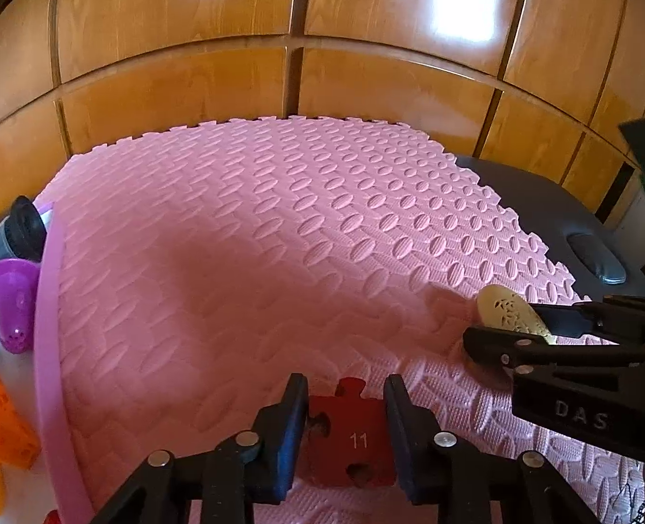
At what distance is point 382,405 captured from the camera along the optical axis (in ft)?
0.34

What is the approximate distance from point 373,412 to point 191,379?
0.283 feet

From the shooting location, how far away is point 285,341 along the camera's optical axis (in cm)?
14.7

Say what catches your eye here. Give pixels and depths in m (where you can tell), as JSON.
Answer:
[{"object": "pink textured foam mat", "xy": [259, 265], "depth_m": 0.185}, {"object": "dark-capped grey bottle", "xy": [19, 236]}, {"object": "pink foam border strip", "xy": [48, 333]}]

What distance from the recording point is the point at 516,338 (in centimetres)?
11.6

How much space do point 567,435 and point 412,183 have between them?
277 mm

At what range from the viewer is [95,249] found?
184mm

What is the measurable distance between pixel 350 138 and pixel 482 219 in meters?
0.20

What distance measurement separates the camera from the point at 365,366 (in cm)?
14.1

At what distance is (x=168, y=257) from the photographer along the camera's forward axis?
18.4 centimetres

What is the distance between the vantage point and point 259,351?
141 millimetres

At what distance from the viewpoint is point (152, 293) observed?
16.1 centimetres

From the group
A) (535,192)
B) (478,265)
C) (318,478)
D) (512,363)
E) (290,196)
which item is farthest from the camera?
(535,192)

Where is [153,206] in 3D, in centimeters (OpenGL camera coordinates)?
(-14.7, 5.3, -22.8)

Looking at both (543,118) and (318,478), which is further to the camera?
(543,118)

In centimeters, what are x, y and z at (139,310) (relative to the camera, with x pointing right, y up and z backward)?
(-10.8, -2.5, -15.0)

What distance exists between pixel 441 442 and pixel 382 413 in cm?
3.8

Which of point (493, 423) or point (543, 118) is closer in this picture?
point (493, 423)
